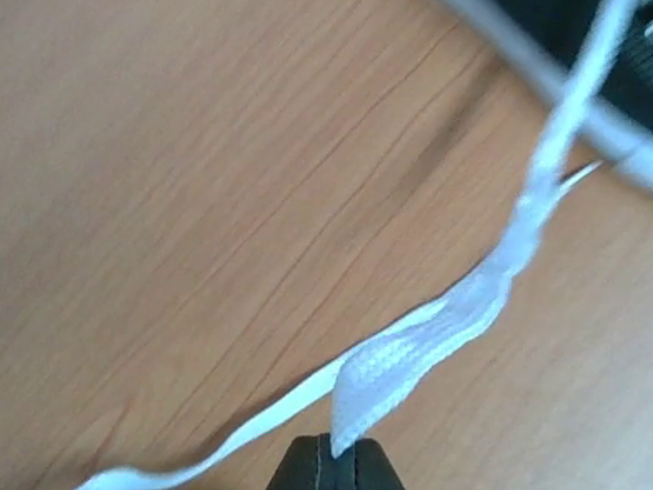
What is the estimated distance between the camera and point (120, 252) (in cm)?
26.5

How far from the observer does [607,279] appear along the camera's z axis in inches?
10.32

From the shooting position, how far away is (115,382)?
0.837 ft

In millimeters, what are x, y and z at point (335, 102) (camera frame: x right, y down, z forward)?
(4, -61, 277)

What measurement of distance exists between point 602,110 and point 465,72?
0.194 feet

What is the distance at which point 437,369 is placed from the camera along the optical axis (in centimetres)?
25.6

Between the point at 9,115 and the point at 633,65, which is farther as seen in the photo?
the point at 9,115

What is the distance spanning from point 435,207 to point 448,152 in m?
0.03

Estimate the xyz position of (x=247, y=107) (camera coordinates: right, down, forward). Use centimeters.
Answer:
(-3.3, -5.8, 27.7)

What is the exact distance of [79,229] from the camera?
0.875 feet

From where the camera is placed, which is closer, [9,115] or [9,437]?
[9,437]

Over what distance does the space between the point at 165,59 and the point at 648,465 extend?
25.6 centimetres

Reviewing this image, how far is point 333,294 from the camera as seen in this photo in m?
0.26

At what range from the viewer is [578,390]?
25.4 cm

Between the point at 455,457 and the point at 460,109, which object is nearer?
the point at 455,457

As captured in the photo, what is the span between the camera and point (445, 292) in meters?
0.26

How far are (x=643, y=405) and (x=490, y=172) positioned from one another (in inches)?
4.34

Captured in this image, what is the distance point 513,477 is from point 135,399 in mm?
149

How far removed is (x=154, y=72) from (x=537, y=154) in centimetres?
16.6

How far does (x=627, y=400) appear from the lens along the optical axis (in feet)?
0.83

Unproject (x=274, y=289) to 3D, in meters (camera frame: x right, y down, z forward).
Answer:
(-0.021, 0.018, 0.262)
